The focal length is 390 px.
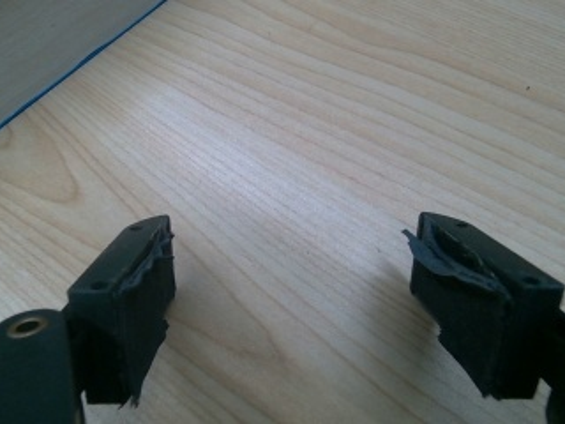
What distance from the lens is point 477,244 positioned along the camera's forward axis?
0.076 meters

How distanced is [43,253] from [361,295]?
92mm

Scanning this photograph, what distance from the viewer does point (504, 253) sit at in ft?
0.237

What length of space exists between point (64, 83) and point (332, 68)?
4.13 inches

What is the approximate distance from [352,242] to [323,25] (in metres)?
0.104

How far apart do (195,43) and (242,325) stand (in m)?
0.119

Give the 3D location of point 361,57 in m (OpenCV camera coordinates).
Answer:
(0.032, -0.063, 0.157)

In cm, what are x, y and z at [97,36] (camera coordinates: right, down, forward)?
(-7.4, -7.1, 15.0)

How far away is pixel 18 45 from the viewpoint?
0.405 ft

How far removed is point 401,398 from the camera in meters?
0.094

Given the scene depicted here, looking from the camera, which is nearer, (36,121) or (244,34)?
(36,121)

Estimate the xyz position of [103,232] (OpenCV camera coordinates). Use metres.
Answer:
(-0.054, 0.006, 0.112)

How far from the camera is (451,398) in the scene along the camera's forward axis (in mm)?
94

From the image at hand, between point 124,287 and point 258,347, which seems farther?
point 258,347

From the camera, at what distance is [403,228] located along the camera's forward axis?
11.7cm

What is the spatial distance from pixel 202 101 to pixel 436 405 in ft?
0.393

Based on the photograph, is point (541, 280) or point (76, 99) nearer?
point (541, 280)

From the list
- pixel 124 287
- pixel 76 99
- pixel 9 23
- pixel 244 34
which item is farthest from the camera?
pixel 244 34

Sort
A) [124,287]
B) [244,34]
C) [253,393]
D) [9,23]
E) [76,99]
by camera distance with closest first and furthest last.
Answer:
[124,287], [253,393], [9,23], [76,99], [244,34]

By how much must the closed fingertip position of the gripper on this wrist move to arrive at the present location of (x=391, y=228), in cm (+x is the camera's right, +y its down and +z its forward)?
(3.0, -0.2, 0.5)

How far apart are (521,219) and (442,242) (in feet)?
0.182

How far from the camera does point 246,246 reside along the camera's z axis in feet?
0.368

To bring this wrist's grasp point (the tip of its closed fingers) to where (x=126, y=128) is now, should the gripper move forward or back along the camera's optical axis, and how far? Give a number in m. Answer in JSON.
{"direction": "forward", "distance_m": 0.020}

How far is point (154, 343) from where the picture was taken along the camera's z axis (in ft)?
0.245

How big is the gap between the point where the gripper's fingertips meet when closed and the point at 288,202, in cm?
1.2

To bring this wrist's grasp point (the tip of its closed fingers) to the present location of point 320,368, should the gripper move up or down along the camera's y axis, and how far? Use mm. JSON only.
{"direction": "down", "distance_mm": 32}

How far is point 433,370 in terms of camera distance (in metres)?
0.097
